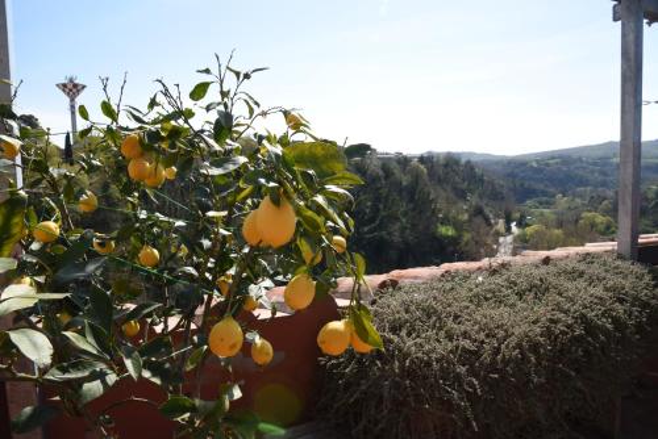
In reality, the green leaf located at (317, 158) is 0.05 m wide.
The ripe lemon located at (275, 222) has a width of 0.07 m.
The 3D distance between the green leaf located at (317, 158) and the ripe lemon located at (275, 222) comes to 0.14 m.
